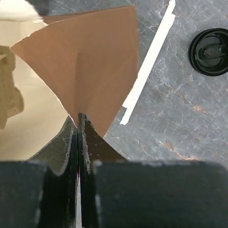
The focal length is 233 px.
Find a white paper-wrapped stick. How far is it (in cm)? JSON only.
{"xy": [148, 62], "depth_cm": 45.9}
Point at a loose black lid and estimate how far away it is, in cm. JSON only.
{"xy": [213, 51], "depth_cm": 44.6}
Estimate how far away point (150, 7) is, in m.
0.45
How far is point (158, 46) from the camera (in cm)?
45.4
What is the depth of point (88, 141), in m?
0.10
